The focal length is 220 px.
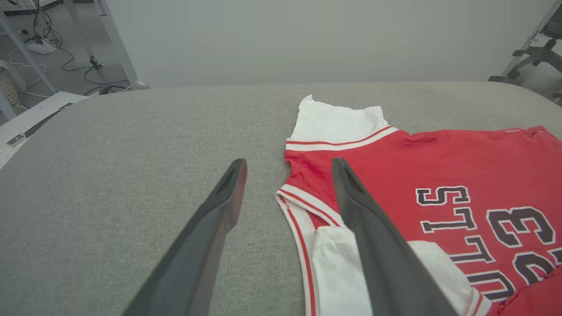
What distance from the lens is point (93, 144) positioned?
0.884ft

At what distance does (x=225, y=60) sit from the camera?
56.3cm

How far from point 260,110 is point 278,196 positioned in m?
0.153

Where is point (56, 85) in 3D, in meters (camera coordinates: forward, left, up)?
(0.924, 1.027, 0.307)

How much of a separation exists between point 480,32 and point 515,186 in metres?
0.585

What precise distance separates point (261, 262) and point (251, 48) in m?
0.522

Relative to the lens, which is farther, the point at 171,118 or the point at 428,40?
the point at 428,40

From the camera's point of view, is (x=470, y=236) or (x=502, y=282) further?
(x=470, y=236)

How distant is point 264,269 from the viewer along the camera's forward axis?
17.7 cm

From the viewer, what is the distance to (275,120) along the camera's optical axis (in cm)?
30.8

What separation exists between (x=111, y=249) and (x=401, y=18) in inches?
28.27

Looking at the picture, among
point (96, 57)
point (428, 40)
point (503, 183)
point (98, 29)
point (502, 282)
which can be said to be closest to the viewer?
point (502, 282)

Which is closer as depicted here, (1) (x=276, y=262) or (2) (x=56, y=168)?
(1) (x=276, y=262)

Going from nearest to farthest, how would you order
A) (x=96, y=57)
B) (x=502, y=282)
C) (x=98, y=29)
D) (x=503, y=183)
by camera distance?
(x=502, y=282) < (x=503, y=183) < (x=96, y=57) < (x=98, y=29)

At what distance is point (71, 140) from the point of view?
277 millimetres

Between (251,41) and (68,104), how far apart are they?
0.574 m

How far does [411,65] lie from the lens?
62.6 cm

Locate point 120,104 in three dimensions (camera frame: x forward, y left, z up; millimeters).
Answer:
(336, 258, 76)

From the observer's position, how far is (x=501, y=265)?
0.592 ft

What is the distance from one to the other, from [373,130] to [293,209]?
16.9 cm

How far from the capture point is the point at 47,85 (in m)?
0.814

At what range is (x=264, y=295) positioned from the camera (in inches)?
6.50

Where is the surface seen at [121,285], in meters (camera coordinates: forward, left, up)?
(0.164, 0.127, -0.106)
